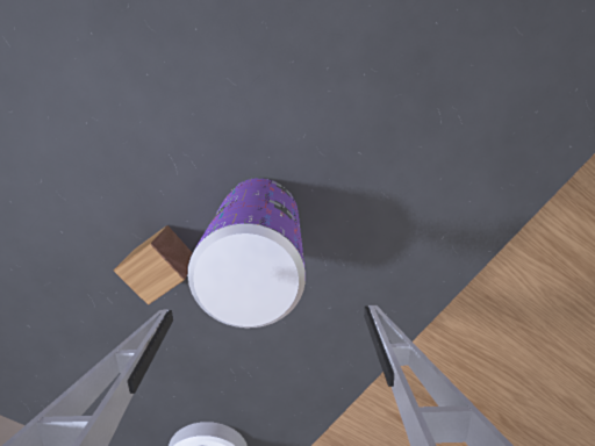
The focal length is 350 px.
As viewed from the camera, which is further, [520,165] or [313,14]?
[520,165]

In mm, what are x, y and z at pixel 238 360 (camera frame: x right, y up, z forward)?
(-60, -141, 362)

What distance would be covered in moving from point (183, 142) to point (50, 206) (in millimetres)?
129

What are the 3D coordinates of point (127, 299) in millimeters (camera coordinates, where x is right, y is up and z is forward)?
(-161, -72, 334)

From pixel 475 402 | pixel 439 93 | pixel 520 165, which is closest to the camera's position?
pixel 439 93

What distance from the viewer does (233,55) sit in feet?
0.877

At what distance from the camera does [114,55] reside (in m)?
0.265

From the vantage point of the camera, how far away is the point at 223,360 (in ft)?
1.187

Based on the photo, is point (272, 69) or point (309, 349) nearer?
point (272, 69)

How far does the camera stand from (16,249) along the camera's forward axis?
1.028ft

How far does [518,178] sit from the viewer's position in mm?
308

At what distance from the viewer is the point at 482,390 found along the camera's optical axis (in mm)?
1322

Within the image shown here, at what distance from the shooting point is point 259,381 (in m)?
0.372

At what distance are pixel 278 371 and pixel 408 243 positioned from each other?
0.617 feet

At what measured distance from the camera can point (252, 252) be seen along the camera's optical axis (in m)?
0.190

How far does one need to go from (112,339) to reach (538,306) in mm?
1331

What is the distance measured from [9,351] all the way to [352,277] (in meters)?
0.346
